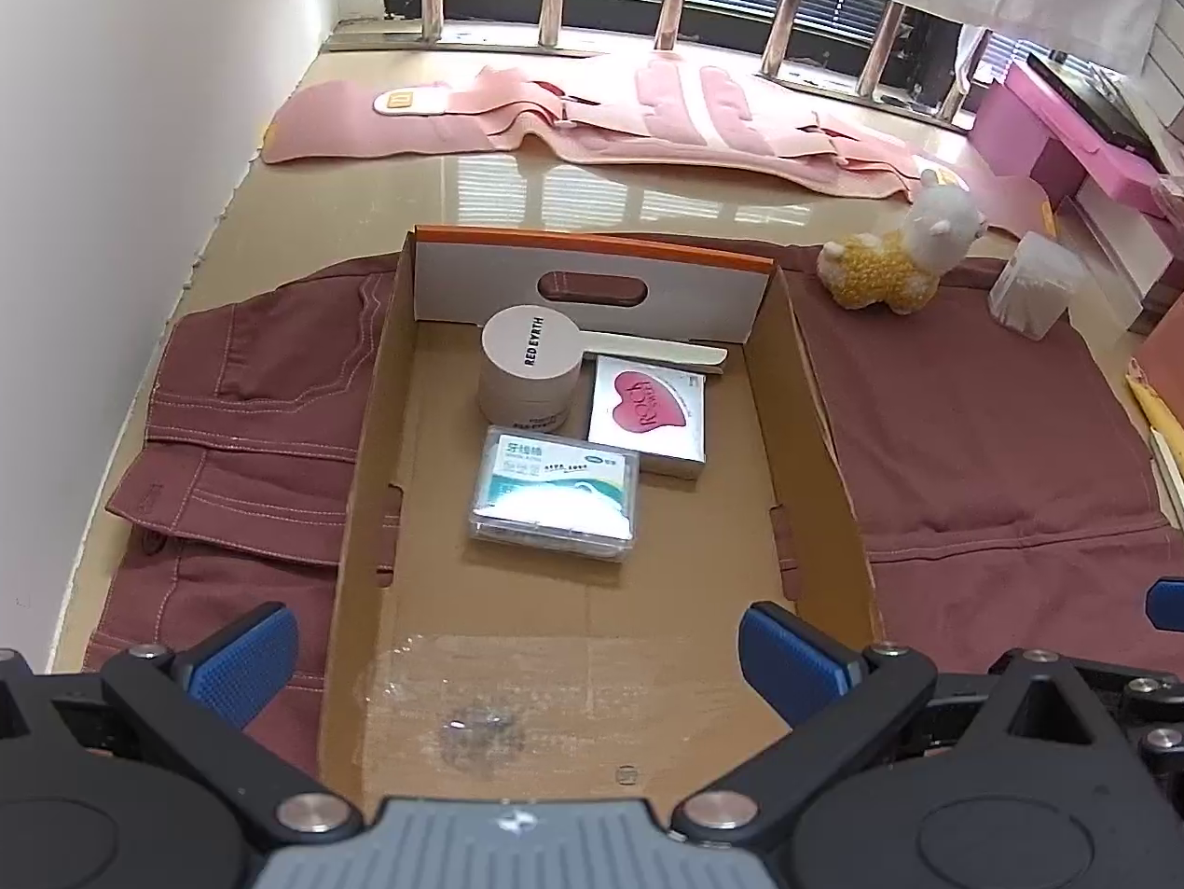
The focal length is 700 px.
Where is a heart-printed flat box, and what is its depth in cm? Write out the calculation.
Pixel: (651, 414)
Edge pixels: (591, 408), (703, 426)
Size in the image = √((703 − 591)² + (426 − 408)²) = 113 px
Physical size ≈ 6.5 cm
Depth = focal length × physical size ÷ size in the image = 700 × 6.5 ÷ 113 = 40.3 cm
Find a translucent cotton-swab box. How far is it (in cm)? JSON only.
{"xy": [1033, 286], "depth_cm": 45.8}
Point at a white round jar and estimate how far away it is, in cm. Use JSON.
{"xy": [531, 368], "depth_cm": 35.5}
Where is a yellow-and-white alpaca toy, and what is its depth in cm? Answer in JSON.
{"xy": [902, 249], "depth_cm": 44.3}
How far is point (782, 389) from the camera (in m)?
0.38
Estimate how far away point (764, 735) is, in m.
0.30
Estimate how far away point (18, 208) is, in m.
0.25
